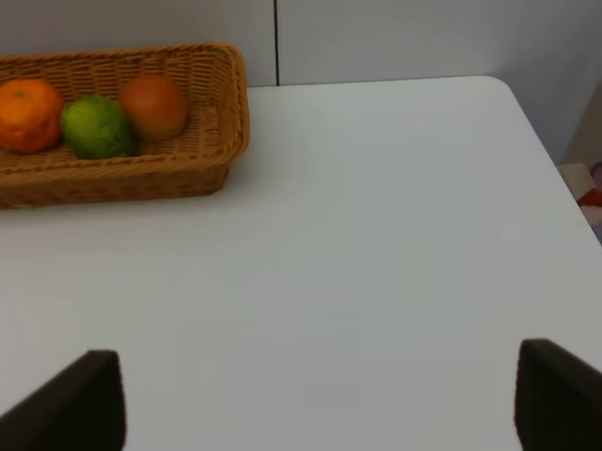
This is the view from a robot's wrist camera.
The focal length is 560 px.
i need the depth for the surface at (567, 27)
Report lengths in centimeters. It's 65.8 centimeters away.
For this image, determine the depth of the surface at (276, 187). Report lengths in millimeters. 556 millimeters from the camera.
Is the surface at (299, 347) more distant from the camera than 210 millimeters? Yep.
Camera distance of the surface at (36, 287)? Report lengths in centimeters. Roughly 47.1 centimeters from the viewpoint.
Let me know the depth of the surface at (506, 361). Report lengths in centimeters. 41.8 centimeters from the camera.
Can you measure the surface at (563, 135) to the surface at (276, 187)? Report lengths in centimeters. 45.4 centimeters
